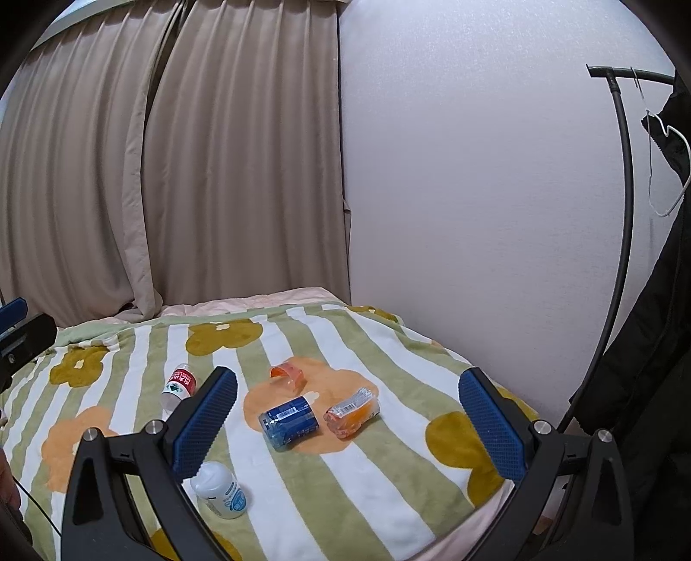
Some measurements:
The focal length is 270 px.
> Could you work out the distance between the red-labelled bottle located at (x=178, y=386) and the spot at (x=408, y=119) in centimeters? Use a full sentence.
Going straight from the red-labelled bottle located at (x=178, y=386) to the spot at (x=408, y=119) covers 106 cm.
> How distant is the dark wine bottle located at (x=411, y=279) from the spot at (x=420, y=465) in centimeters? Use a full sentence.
I can't tell, because I don't see any dark wine bottle.
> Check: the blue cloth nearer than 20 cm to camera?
I can't answer that: there isn't a blue cloth in the photo.
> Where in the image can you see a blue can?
(x=290, y=423)
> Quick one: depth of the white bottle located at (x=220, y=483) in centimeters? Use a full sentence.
Along the camera's viewing axis, the white bottle located at (x=220, y=483) is 24 cm out.
